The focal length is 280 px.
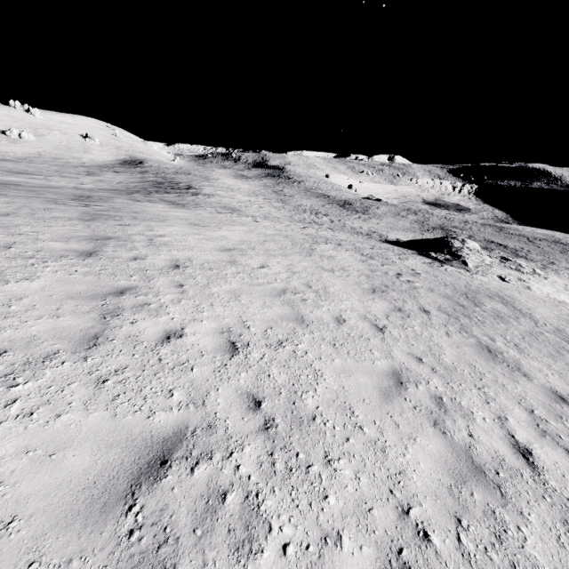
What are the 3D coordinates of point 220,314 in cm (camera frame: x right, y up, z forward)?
(-139, -65, 621)

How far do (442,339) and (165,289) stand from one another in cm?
735

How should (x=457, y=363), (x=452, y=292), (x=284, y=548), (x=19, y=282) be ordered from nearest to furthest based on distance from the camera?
1. (x=284, y=548)
2. (x=19, y=282)
3. (x=457, y=363)
4. (x=452, y=292)

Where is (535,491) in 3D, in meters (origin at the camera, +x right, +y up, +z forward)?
(3.28, -2.70, 3.71)

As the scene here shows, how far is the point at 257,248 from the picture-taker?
42.4 feet

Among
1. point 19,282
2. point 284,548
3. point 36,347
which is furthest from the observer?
point 19,282

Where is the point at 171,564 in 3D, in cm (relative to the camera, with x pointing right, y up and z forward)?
(-88, -218, 221)

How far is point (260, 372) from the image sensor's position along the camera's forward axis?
466cm

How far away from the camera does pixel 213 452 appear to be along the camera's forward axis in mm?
3158

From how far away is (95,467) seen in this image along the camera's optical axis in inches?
108

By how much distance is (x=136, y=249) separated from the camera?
28.9 feet

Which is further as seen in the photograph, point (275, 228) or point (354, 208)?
point (354, 208)

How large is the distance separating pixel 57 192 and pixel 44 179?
2965 centimetres

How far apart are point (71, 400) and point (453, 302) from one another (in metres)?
12.8

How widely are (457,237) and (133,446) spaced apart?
109 feet

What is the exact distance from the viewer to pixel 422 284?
13.9 metres

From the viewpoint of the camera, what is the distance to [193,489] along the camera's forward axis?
9.05ft

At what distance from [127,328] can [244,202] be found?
135 feet

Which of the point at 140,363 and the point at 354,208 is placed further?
the point at 354,208

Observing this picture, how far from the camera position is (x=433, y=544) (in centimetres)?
281

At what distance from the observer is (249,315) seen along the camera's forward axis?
6500 mm

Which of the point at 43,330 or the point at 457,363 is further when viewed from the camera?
the point at 457,363

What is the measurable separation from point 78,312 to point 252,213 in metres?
26.7
